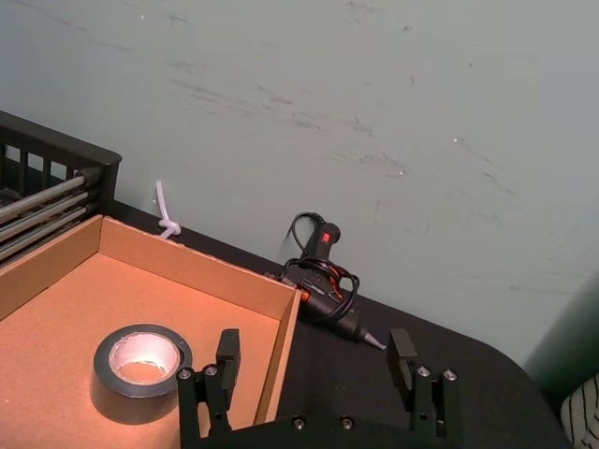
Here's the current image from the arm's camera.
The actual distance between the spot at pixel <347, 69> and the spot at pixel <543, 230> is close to 27.1 centimetres.
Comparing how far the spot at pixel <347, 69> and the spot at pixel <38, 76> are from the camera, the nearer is the spot at pixel <347, 69>.
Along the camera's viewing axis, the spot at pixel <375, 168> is 39.6 centimetres out.
